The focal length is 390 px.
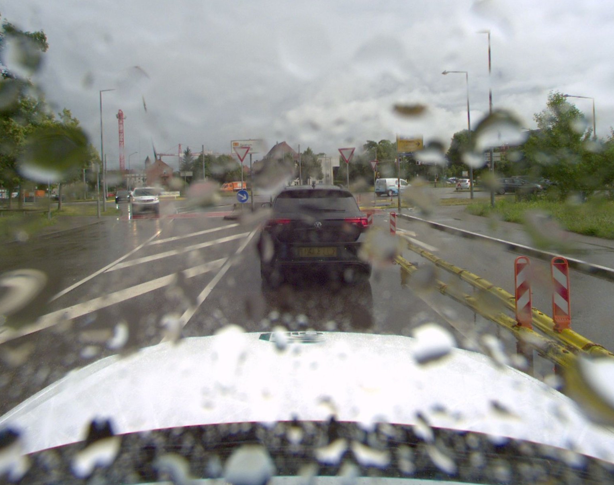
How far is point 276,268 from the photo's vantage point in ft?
19.2

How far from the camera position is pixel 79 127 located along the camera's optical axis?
32039 mm

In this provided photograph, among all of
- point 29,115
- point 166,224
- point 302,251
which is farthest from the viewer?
point 29,115

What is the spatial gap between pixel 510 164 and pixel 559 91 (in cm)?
6591

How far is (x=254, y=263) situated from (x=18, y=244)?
37.0 feet

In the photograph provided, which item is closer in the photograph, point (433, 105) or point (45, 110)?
point (433, 105)

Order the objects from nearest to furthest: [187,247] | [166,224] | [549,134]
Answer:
[187,247] → [166,224] → [549,134]

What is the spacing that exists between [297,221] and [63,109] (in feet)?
114

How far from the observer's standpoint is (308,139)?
18.0m

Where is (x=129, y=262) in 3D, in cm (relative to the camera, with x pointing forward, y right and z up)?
(832, -384, -42)

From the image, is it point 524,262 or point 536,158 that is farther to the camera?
point 536,158

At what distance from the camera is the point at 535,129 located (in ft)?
73.5

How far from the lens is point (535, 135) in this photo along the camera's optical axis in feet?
73.2

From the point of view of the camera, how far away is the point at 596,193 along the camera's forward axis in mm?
21055

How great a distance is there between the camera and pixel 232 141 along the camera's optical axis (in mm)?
21583

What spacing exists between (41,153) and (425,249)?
117ft

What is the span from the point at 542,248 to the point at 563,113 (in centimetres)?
1719

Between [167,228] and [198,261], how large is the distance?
8.43 m

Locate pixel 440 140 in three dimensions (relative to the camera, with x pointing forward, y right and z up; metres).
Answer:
(21.71, 7.42, 5.65)

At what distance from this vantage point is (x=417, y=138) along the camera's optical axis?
2200 cm

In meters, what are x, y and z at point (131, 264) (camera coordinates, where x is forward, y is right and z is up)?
(8.07, -3.68, -0.43)

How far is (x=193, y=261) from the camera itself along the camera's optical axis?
8060mm

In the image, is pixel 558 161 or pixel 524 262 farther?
pixel 558 161
